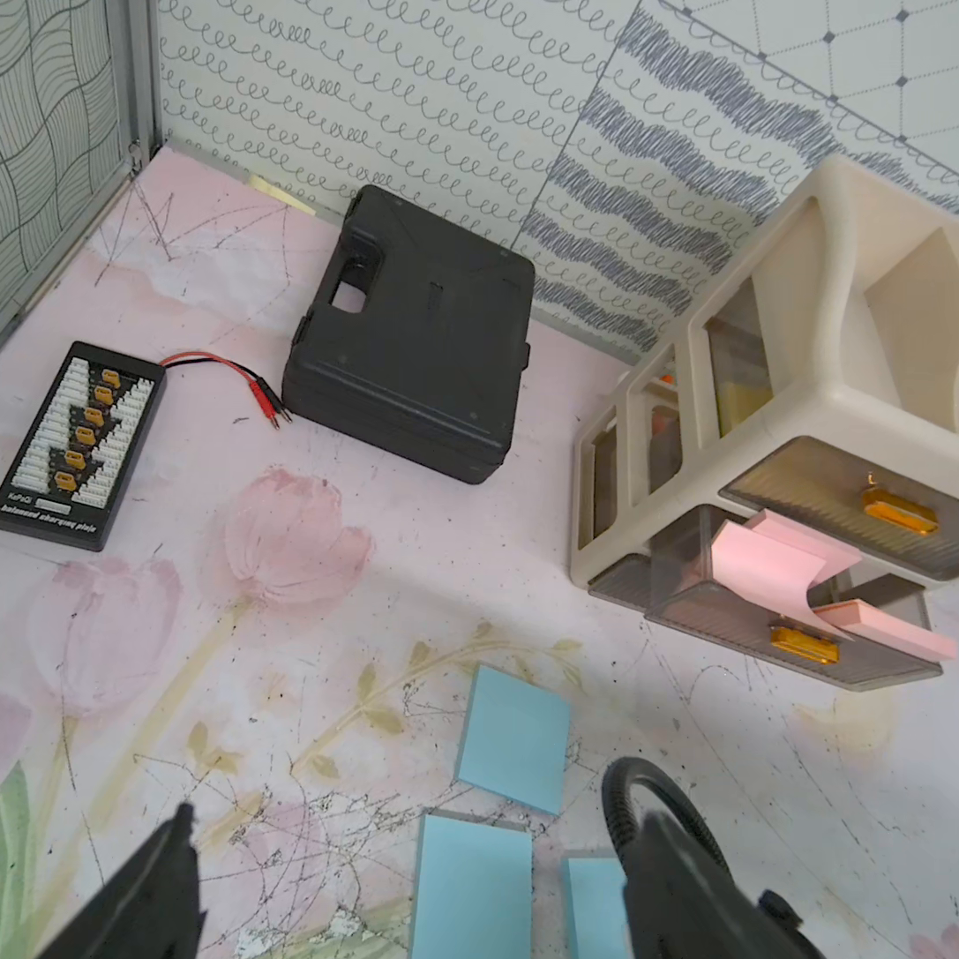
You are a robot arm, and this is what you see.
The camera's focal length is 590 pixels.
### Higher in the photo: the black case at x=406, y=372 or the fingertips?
the black case at x=406, y=372

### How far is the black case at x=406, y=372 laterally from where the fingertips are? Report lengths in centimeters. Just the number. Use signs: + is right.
-0.7

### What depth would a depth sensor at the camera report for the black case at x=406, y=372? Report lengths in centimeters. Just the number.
46.8

